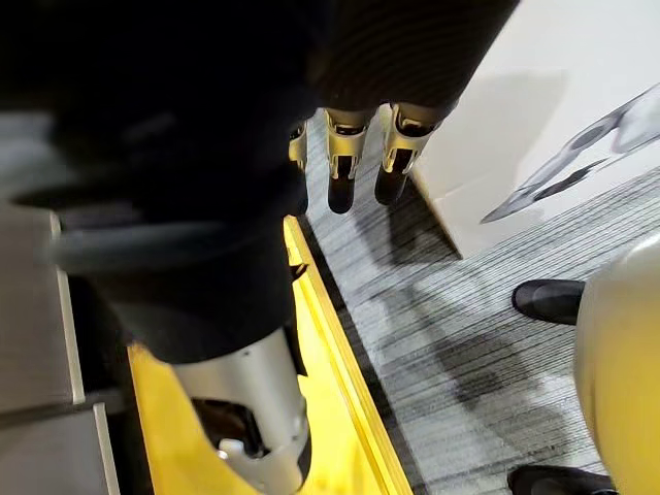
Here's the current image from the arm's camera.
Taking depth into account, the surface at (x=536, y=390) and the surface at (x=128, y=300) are 0.597 m apart.
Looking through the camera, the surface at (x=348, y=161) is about 0.144 m away.
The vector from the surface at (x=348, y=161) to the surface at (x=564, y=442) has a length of 0.570 m.
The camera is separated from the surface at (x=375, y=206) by 0.658 m.
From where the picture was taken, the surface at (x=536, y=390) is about 0.486 m away.
